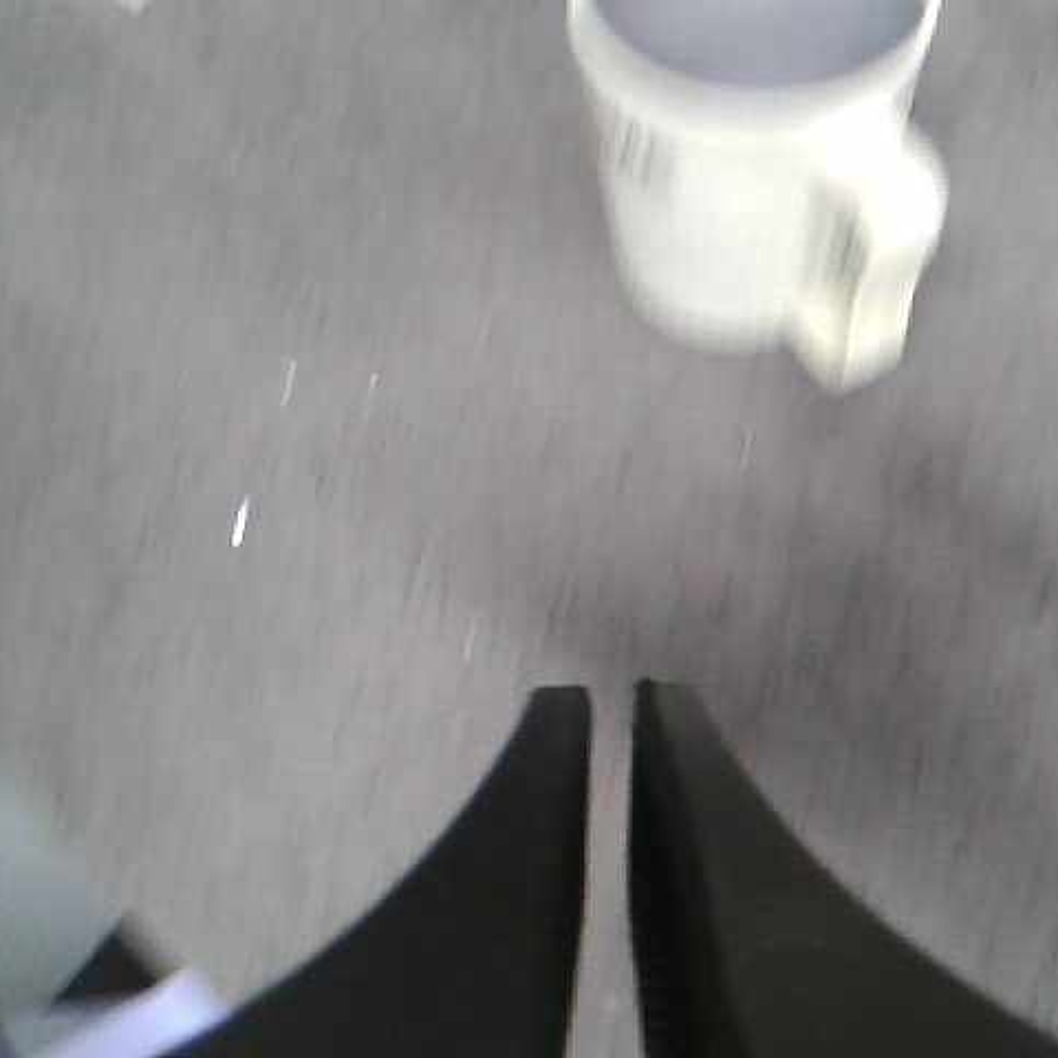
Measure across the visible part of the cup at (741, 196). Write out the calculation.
True size ≈ 9.2 cm
Endpoints: (602, 196), (946, 196)
Size in pixels = 946 − 602 = 344 px
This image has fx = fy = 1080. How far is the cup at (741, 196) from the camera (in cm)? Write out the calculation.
Distance from the camera = focal length × true size ÷ size in pixels = 1080 × 9.2 ÷ 344 = 28.9 cm
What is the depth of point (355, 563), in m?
0.302
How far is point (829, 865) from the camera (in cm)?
26.2
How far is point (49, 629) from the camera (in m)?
0.303
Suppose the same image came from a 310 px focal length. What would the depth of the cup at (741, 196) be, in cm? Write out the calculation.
Distance from the camera = focal length × true size ÷ size in pixels = 310 × 9.2 ÷ 344 = 8.3 cm
